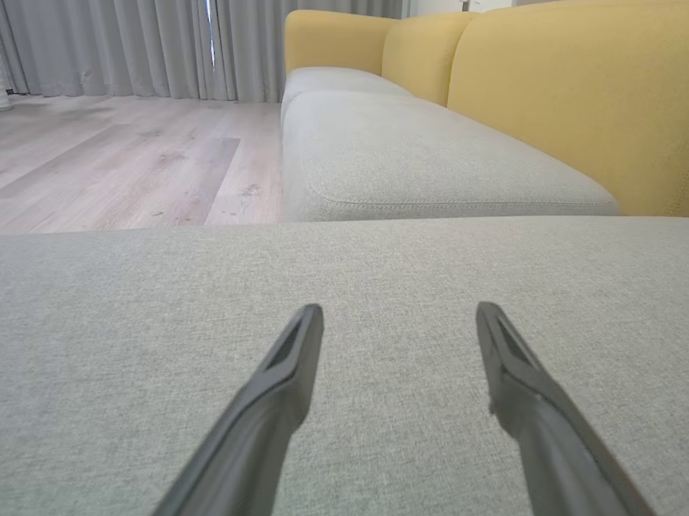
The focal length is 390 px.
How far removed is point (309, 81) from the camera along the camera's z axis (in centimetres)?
172.8

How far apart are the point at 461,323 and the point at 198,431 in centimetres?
14.1

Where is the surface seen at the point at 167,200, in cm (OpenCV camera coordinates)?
(-58.9, -19.3, 139.2)

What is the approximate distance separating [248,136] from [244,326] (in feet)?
7.346

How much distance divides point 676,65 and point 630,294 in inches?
22.19

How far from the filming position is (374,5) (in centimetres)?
314.6

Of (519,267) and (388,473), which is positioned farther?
(519,267)

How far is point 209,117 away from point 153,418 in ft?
9.104

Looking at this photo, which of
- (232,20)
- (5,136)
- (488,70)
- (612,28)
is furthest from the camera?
(232,20)

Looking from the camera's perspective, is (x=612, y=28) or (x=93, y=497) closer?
(x=93, y=497)

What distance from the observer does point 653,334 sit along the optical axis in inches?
8.04

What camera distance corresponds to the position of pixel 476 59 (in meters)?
1.252

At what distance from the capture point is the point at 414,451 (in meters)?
0.146

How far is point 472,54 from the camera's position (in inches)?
50.70

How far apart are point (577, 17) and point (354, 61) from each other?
6.198 ft

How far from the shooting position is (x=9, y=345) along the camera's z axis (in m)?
0.203

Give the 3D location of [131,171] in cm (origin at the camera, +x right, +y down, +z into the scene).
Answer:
(-82.5, -33.6, 163.6)

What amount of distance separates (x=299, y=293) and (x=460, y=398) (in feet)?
0.383

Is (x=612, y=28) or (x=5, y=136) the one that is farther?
(x=5, y=136)

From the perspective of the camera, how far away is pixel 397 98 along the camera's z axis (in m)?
1.300

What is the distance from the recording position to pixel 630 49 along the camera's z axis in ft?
2.105

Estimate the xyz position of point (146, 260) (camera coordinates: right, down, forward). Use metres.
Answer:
(-0.135, 0.002, 0.284)

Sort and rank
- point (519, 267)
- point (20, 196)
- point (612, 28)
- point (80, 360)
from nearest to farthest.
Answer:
point (80, 360)
point (519, 267)
point (612, 28)
point (20, 196)
